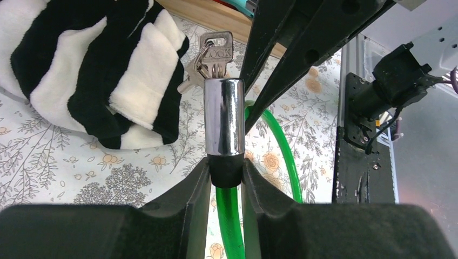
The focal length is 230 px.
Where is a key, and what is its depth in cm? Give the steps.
Location: (218, 56)
Edge pixels: (203, 55), (232, 53)
Apparent size = √((232 − 203)² + (55 − 53)²) = 29 px
Real size ≈ 1.6 cm
Depth = focal length × real size / apparent size = 230 × 1.6 / 29 = 12.7 cm
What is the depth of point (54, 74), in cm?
26.5
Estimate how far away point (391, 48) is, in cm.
68.6
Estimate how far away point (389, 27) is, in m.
0.646
